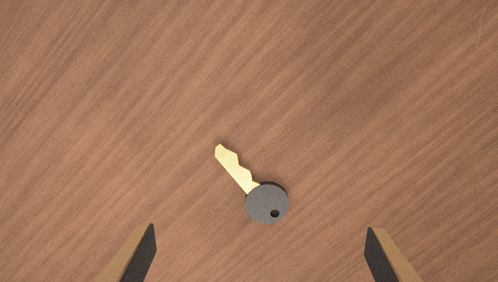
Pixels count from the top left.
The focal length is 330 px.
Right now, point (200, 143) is 5 centimetres from the gripper tips.
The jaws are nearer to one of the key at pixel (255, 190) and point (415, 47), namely the key at pixel (255, 190).
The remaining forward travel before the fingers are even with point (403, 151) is 3 centimetres.
